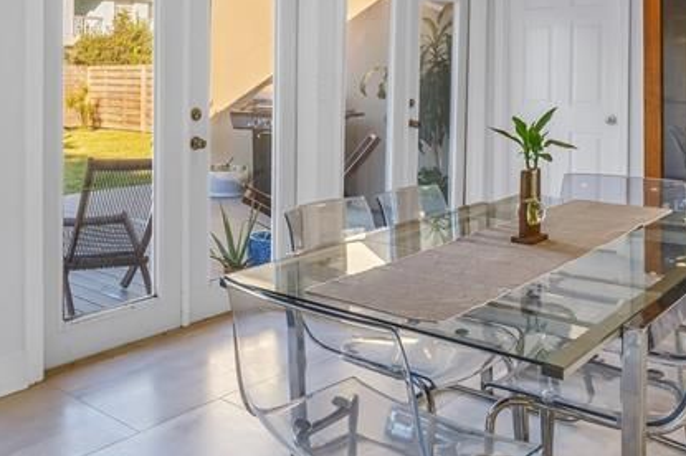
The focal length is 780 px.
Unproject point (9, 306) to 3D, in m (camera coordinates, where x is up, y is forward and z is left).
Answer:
(-0.32, 2.91, 1.30)

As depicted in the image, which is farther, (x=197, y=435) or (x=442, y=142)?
(x=442, y=142)

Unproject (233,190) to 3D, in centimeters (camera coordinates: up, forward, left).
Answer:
(20, 410, 58)

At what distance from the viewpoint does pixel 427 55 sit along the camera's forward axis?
5.42 metres

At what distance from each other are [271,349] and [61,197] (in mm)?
1171

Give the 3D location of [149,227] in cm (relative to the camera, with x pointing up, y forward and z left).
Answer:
(0, 367, 93)

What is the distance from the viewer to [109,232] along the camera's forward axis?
3472 mm

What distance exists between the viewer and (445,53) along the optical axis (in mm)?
5610

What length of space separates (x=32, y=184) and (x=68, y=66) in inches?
22.3

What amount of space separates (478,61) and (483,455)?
4273 millimetres

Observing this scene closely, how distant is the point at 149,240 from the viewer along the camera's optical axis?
3.68m

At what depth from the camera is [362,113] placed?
490cm

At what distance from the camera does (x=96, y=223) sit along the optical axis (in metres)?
3.40

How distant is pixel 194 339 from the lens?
3777mm

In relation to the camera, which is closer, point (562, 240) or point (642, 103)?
point (562, 240)

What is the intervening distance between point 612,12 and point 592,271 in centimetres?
353

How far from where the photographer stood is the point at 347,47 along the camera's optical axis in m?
4.70

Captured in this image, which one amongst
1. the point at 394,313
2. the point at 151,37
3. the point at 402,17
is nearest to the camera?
the point at 394,313

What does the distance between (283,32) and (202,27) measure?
1.96ft

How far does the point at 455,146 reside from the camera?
5.80 meters

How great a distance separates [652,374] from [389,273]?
102 centimetres

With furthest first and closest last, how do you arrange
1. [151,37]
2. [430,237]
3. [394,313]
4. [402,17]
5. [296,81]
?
[402,17] > [296,81] > [151,37] > [430,237] > [394,313]

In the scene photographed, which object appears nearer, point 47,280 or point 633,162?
point 47,280
